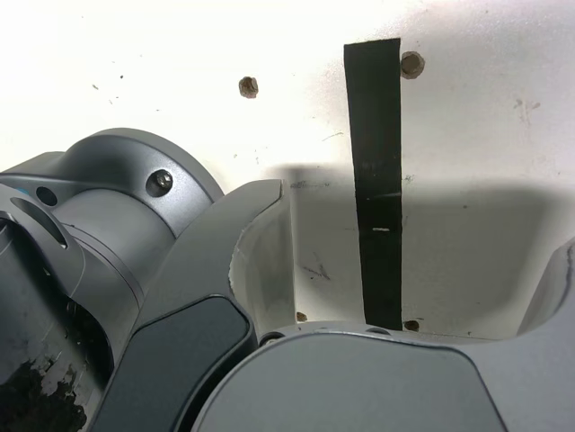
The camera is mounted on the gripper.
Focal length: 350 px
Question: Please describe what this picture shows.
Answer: The picture shows grey robotic hardware above a pale, scuffed surface that has several small holes and a dark strip running along it.

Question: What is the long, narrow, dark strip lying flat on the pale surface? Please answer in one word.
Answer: Tape

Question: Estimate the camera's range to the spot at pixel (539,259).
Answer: 153 millimetres.

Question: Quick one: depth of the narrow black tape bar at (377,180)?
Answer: 154 millimetres.

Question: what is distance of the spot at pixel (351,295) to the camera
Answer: 193 millimetres.

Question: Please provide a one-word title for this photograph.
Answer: Robotics

